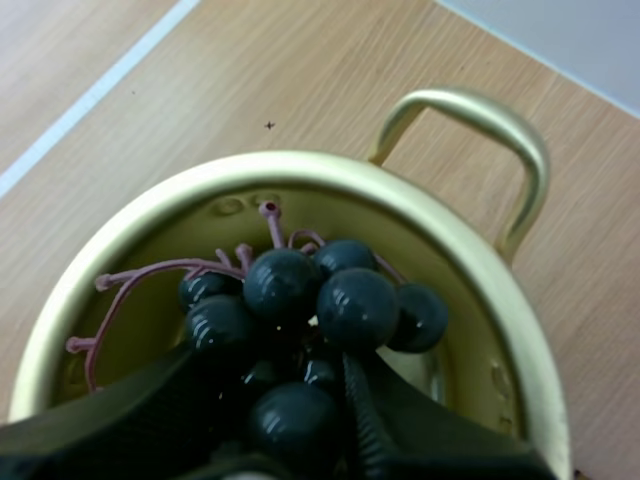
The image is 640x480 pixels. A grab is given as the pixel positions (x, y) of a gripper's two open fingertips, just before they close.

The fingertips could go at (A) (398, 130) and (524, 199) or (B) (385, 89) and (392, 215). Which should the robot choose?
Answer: B

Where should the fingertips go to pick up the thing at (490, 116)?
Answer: [[375, 105], [559, 284]]

